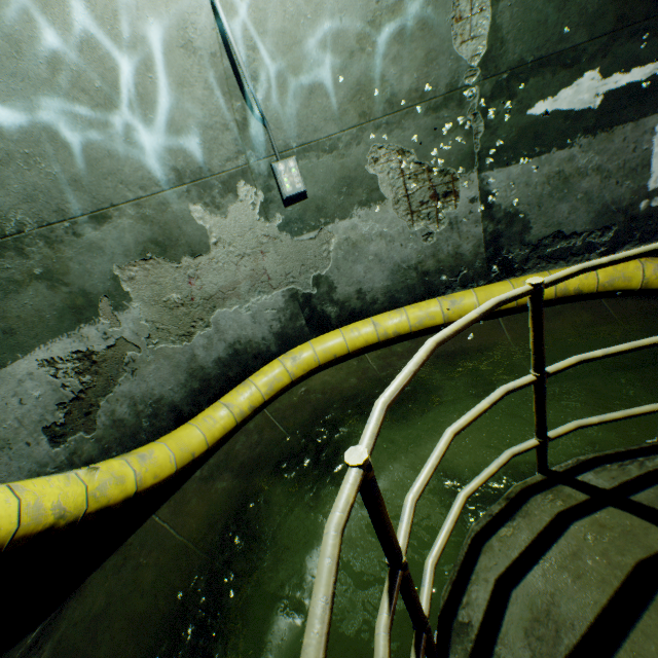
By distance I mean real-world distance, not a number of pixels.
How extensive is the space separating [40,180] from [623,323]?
628 centimetres

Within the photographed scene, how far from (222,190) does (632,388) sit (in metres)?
4.94

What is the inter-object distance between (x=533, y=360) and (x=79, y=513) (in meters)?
3.17

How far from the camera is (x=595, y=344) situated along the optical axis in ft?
12.9

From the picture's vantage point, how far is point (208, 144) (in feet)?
11.4

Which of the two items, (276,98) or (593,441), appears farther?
(276,98)

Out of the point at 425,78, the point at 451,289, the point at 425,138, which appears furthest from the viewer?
the point at 451,289

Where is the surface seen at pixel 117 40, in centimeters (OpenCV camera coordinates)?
(-163, -223, 254)

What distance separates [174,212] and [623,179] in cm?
537

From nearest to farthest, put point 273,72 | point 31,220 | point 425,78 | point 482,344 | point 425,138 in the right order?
point 31,220, point 273,72, point 425,78, point 425,138, point 482,344

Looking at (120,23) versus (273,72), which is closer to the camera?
(120,23)

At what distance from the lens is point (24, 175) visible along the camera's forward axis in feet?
8.61

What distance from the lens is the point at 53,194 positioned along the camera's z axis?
283 cm

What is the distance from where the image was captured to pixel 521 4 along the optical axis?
125 inches

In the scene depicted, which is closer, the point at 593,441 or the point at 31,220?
the point at 31,220

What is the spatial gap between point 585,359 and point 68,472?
358cm

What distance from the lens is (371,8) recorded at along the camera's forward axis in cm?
307

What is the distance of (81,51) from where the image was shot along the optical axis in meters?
2.46

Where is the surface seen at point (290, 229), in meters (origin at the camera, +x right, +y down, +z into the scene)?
(-0.50, -1.29, 4.27)

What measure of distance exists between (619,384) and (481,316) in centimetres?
334

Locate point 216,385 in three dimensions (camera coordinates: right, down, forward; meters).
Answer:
(-1.47, 0.73, 4.30)

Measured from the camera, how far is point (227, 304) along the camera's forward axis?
165 inches

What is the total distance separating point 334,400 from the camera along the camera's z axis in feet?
14.6
